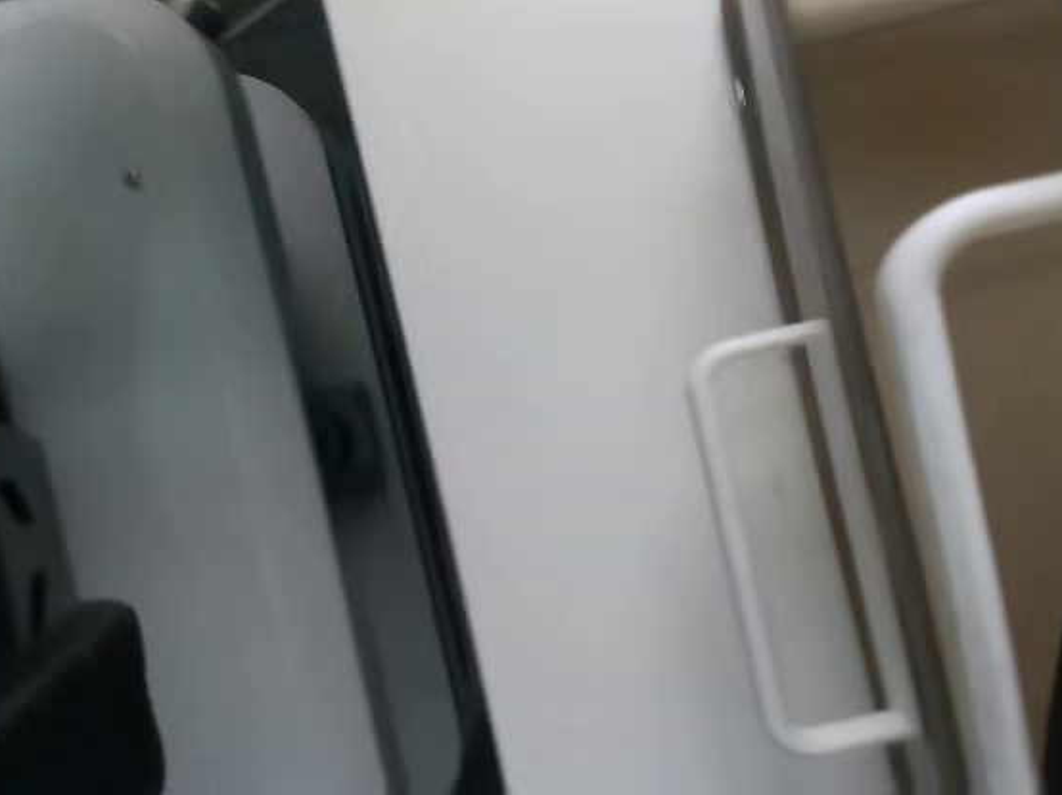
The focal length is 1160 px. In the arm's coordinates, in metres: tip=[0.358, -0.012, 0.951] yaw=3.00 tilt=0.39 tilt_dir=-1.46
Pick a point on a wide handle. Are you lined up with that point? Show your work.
Wide handle: pixel (942, 453)
Going straight down, the gripper lands at: (622, 421)
Error right in the picture ~ 0.038 m
Error up in the picture ~ 0.019 m, after correcting for the viewing angle (in raw pixels, the point is below the landing spot)
Picture right, in the arm's axes = (cos(yaw), sin(yaw)) = (cos(3.00), sin(3.00)) = (-0.990, 0.141)
Picture up, in the arm's axes = (-sin(yaw), cos(yaw)) = (-0.141, -0.990)
Move = error right * picture right + error up * picture up = 0.038 * (-0.990, 0.141) + 0.019 * (-0.141, -0.990) = (-0.040, -0.013) m
Target = tip + move = (0.358, -0.012) + (-0.040, -0.013) = (0.318, -0.025) m
Length of the move = sqrt((-0.040)**2 + (-0.013)**2) = 0.042 m
Lined up (within 0.02 m)? 0.042 >= 0.02, so no
